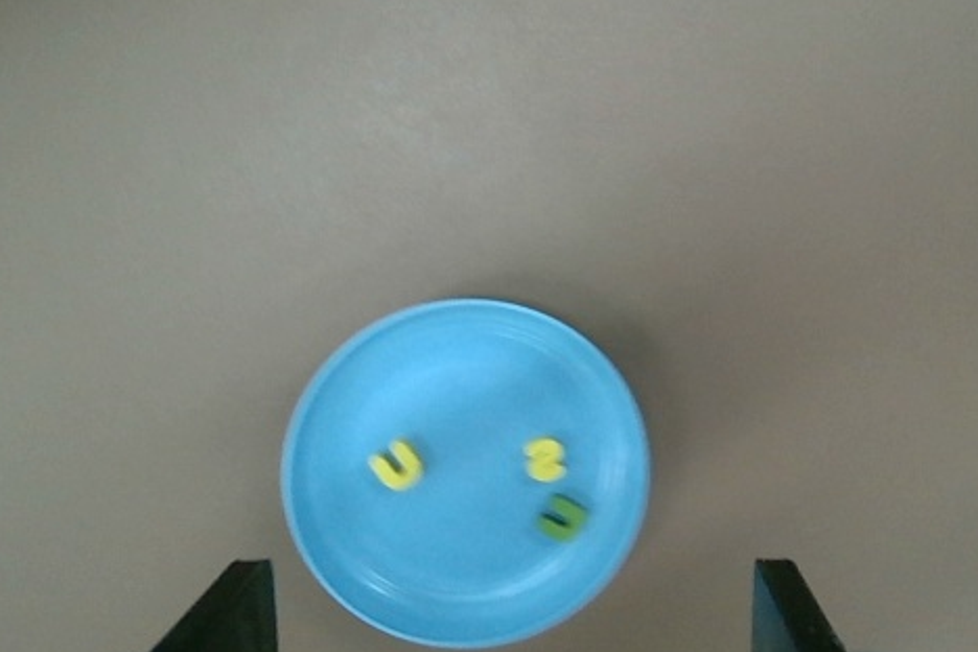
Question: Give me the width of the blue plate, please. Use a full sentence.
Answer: From the image, the width of the blue plate is estimated at 7.9 inches.

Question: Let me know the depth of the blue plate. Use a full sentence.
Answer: Measured from the camera, the blue plate is 18.3 inches away.

